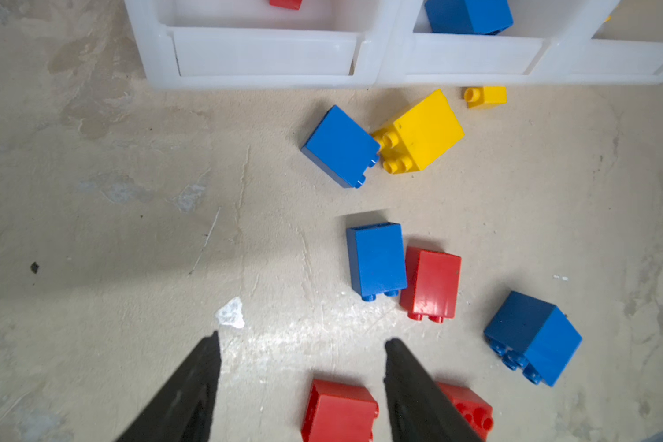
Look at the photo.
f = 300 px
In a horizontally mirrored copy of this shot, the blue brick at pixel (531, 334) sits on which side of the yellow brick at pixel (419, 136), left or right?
left
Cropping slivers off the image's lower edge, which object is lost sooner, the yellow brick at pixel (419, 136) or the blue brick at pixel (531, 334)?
the blue brick
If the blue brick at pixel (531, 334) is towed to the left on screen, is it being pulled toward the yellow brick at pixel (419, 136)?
yes
